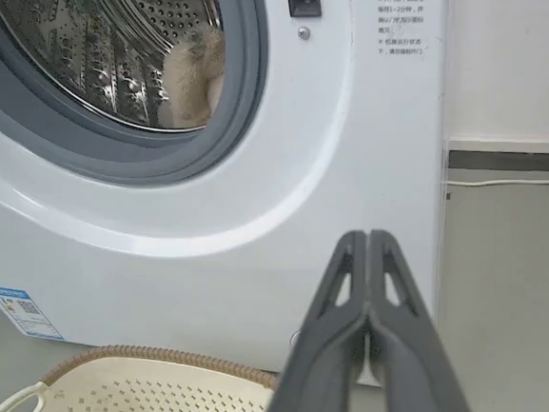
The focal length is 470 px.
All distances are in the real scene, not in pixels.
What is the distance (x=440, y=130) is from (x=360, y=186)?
82 millimetres

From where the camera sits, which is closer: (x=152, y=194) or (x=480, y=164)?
(x=152, y=194)

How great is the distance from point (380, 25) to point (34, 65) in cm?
41.3

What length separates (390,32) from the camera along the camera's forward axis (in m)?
0.295

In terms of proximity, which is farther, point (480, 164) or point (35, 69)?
point (480, 164)

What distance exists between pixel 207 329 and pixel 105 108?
0.940ft

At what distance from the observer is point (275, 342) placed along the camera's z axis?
22.11 inches

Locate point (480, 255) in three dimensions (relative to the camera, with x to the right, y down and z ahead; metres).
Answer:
(0.340, 0.082, 0.733)

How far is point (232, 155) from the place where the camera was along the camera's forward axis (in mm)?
430

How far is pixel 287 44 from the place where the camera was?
1.138ft

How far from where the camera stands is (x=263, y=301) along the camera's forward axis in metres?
0.515

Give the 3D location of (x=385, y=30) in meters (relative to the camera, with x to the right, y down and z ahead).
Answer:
(0.071, -0.114, 0.295)

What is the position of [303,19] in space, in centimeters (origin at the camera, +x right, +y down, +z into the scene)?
(2.1, -13.1, 33.0)

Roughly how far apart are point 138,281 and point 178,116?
194mm

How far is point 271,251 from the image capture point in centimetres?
46.0

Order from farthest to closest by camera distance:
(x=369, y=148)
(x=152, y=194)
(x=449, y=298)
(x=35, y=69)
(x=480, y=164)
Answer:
(x=480, y=164)
(x=449, y=298)
(x=35, y=69)
(x=152, y=194)
(x=369, y=148)

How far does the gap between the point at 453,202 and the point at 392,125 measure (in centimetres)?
57.4

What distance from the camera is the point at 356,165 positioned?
0.365 meters

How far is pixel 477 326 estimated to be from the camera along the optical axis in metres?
0.630

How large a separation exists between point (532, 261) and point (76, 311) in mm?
677

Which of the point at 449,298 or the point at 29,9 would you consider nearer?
the point at 29,9

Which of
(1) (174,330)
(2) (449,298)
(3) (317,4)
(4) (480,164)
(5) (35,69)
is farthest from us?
(4) (480,164)

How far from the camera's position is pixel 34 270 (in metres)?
0.624
